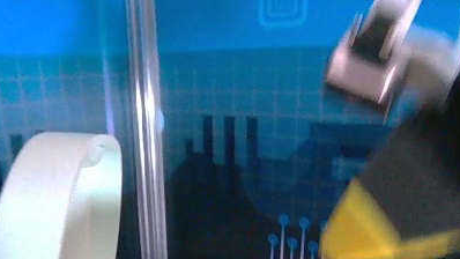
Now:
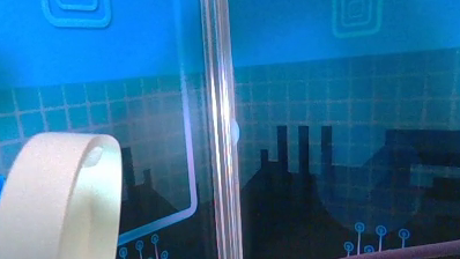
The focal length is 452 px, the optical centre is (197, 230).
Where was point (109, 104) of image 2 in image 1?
[21, 82]
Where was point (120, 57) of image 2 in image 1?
[35, 31]
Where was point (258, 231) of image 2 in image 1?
[182, 224]
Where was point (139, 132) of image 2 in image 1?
[56, 115]
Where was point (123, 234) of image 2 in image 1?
hidden
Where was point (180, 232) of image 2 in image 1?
hidden
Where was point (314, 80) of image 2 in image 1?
[241, 69]
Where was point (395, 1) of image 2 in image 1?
out of view
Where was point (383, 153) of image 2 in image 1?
[306, 145]
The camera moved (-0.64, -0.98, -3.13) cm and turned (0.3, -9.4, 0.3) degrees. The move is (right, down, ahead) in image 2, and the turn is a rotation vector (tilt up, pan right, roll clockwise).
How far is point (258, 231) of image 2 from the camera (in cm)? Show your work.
In image 1: (182, 224)
Lens distortion: small
Corrected for the turn = (182, 224) rotated by (-0.3, 9.4, -0.3) degrees = (256, 226)
Disparity in y = 226 − 231 = -5 px, too small to triangulate
Estimated depth ≈ 91.4 cm
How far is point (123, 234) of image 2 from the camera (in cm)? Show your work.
In image 1: hidden, so can't triangulate
Estimated depth ≈ 75.3 cm
